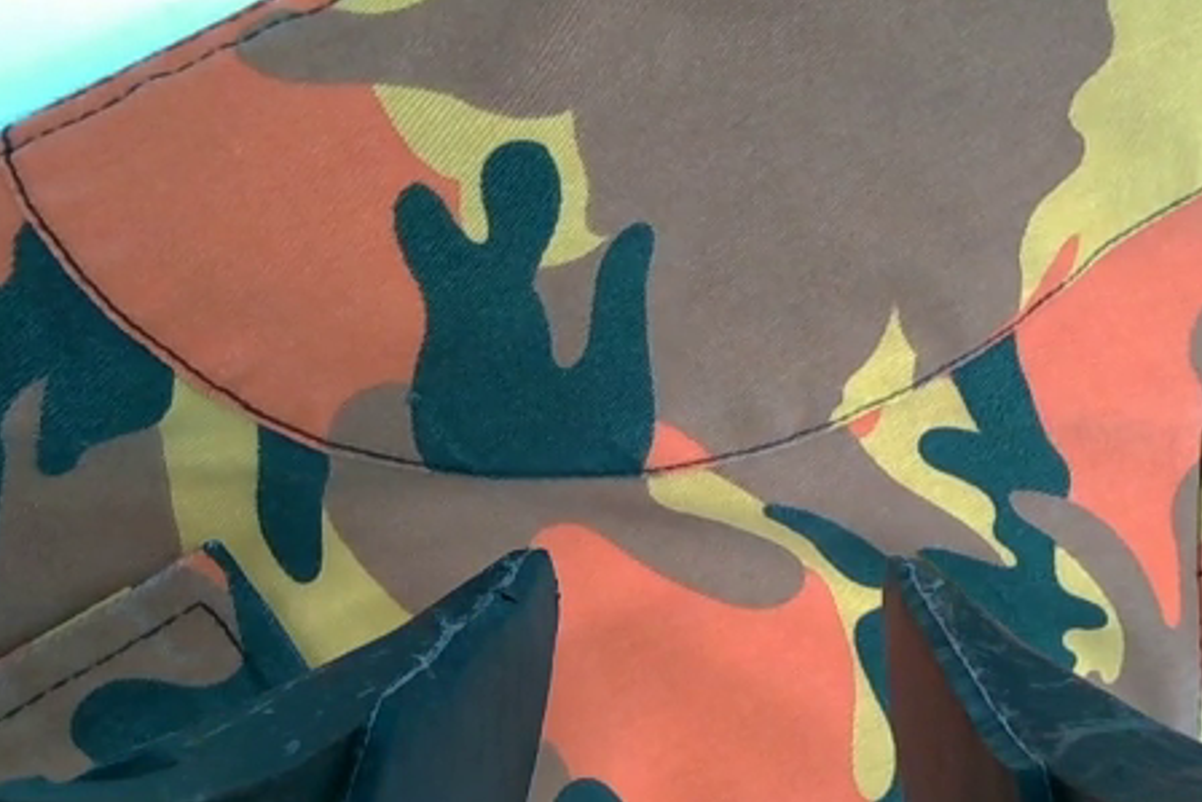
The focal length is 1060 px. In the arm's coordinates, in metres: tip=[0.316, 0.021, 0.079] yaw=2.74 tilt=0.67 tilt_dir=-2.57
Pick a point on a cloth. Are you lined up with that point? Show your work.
Cloth: pixel (1090, 210)
Spot straight below the gripper: (614, 472)
Error right in the picture ≈ 0.095 m
Error up in the picture ≈ 0.044 m
Picture right, in the arm's axes = (cos(yaw), sin(yaw)) = (cos(2.74), sin(2.74)) = (-0.920, 0.391)
Picture up, in the arm's axes = (-sin(yaw), cos(yaw)) = (-0.391, -0.920)
Move = error right * picture right + error up * picture up = 0.095 * (-0.920, 0.391) + 0.044 * (-0.391, -0.920) = (-0.105, -0.003) m
Target = tip + move = (0.316, 0.021) + (-0.105, -0.003) = (0.211, 0.018) m
Distance to move = sqrt((-0.105)^2 + (-0.003)^2) = 0.105 m
Lined up (within 0.02 m)? 0.105 >= 0.02, so no
